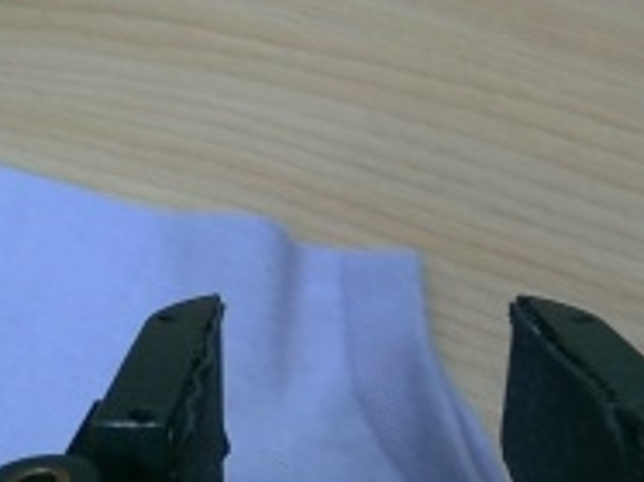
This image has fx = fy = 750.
depth from camera for point (556, 401)
Answer:
83 mm
distance from camera to point (421, 418)?
Answer:
139 mm
Is point (8, 445) more in the foreground than point (411, 49)? (yes/no)
Answer:
yes
